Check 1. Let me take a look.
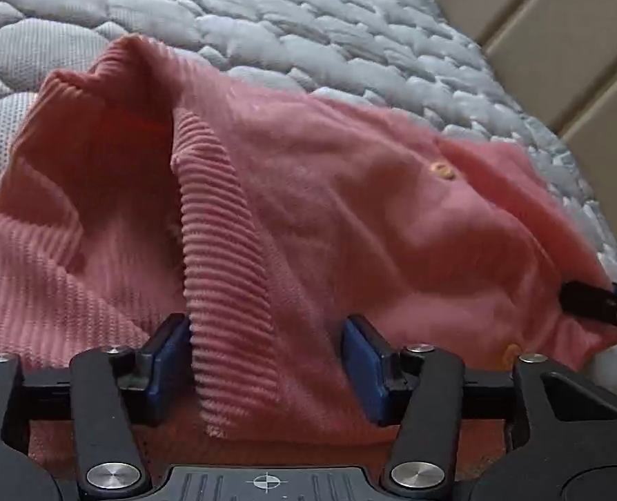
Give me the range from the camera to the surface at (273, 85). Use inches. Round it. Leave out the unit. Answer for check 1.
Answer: 13
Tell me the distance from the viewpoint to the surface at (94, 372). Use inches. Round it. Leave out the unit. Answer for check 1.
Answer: 4
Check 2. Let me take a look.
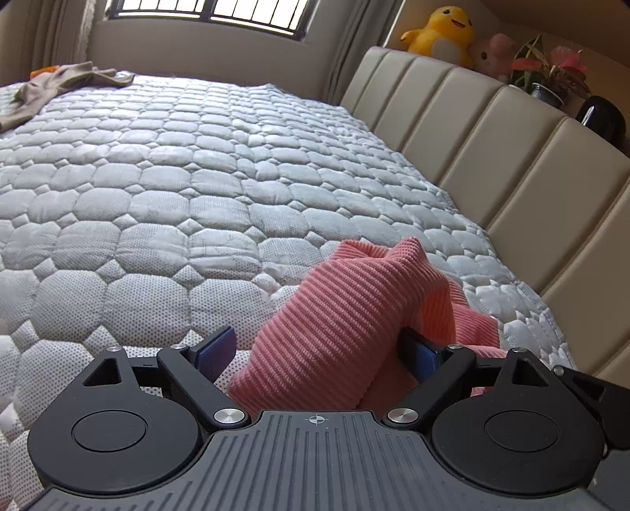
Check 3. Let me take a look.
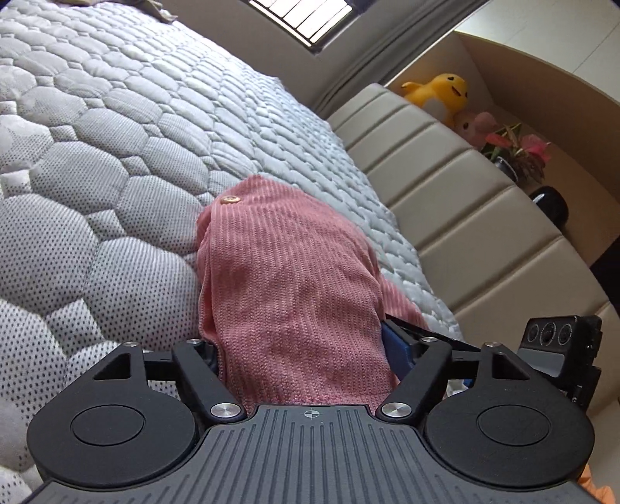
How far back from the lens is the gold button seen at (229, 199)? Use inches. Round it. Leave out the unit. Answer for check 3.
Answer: 7
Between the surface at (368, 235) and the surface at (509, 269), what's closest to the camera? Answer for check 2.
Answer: surface at (368, 235)
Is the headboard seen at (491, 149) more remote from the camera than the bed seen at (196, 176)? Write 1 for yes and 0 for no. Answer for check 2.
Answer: 1
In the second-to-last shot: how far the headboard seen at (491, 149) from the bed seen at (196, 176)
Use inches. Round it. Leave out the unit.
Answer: 23
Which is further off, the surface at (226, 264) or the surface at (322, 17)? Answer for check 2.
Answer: surface at (322, 17)
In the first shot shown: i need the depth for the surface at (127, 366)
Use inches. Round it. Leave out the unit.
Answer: 4
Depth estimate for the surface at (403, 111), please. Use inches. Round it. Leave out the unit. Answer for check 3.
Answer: 36
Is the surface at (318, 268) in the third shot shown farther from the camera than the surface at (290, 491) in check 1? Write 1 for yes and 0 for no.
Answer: 1
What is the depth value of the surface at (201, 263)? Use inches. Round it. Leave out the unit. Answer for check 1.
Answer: 5
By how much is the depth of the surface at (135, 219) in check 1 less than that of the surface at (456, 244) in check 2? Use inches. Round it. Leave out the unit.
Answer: 12
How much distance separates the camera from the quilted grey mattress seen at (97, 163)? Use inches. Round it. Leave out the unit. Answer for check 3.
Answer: 6
